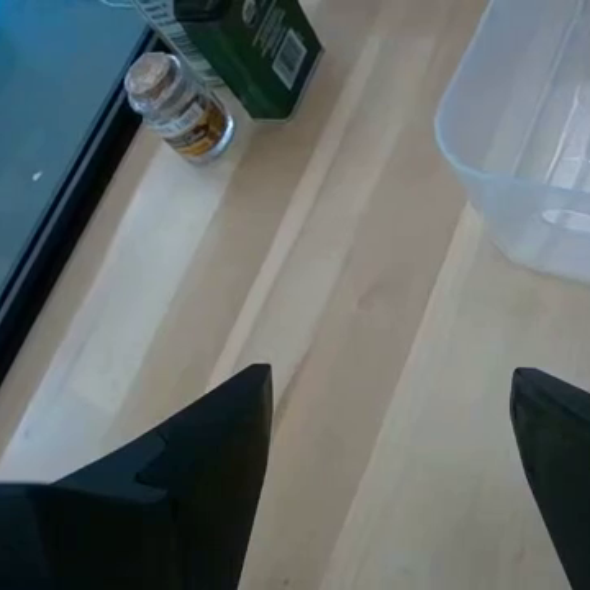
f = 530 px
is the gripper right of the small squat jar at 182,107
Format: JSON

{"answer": true}

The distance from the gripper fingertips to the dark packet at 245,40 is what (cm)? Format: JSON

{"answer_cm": 22.8}

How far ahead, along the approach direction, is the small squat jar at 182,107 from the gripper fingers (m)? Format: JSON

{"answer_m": 0.221}

